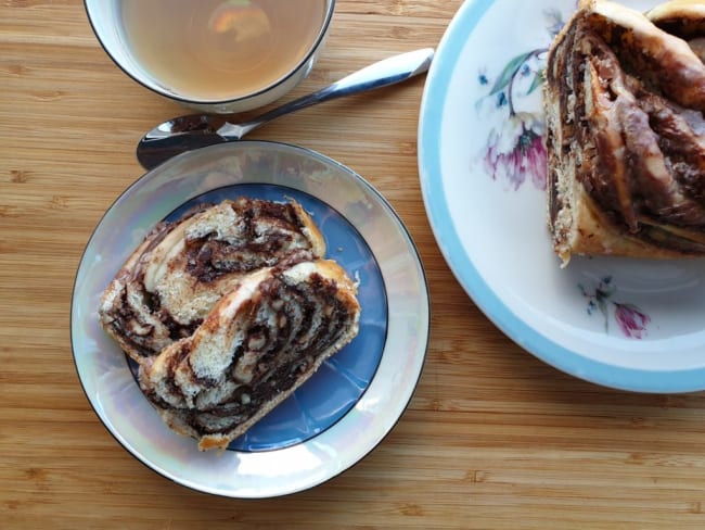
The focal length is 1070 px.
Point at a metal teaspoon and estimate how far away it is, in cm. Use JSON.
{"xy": [226, 130], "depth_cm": 47.7}
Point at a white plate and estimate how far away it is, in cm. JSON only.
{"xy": [335, 386], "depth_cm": 47.6}
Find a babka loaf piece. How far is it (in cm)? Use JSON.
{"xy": [199, 268], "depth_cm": 46.0}
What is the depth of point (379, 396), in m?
0.472
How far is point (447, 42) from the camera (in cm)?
47.0
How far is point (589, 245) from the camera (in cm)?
44.8
